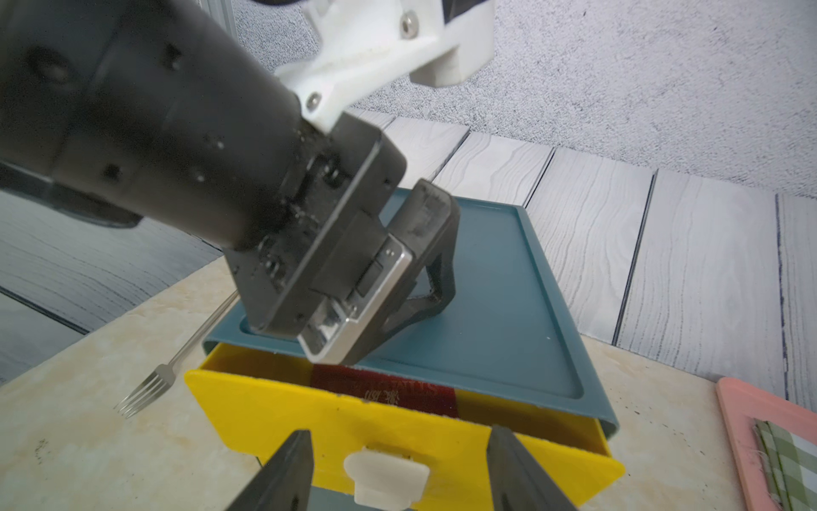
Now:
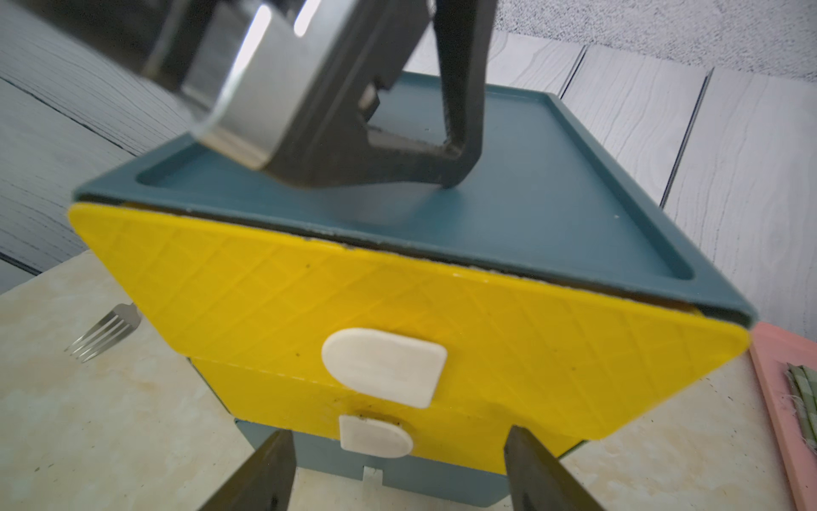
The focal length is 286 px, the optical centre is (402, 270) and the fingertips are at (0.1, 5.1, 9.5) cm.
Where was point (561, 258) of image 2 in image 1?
[506, 379]
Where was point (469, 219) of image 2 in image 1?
[448, 348]
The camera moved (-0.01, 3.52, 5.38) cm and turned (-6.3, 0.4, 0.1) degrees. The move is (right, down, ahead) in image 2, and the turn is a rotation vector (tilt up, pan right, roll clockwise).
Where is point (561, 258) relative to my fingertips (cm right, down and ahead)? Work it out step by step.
Match in image 1: (506, 379)
Lens distortion: small, but non-square pixels can throw off triangulation
Estimated depth: about 8.3 cm
Right of the camera = (x - centre x) * depth / focal length = (561 - 402) * 8.3 / 286 = 4.6 cm
Down from the camera = (y - centre y) * depth / focal length = (258 - 270) * 8.3 / 286 = -0.3 cm
From the fingertips = (right, down, depth) - fingertips = (4.6, -0.3, 8.3) - (0.1, 5.1, 9.5) = (4.5, -5.4, -1.2) cm
Is that point where the fingertips would close? no
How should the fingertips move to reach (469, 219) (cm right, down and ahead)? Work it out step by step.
Match in image 1: (448, 348)
Lens distortion: small, but non-square pixels can throw off triangulation
Estimated depth: about 9.2 cm
Right of the camera = (x - centre x) * depth / focal length = (469 - 402) * 9.2 / 286 = 2.2 cm
Down from the camera = (y - centre y) * depth / focal length = (219 - 270) * 9.2 / 286 = -1.6 cm
From the fingertips = (right, down, depth) - fingertips = (2.2, -1.6, 9.2) - (0.1, 5.1, 9.5) = (2.1, -6.7, -0.3) cm
Is that point where the fingertips would close? no
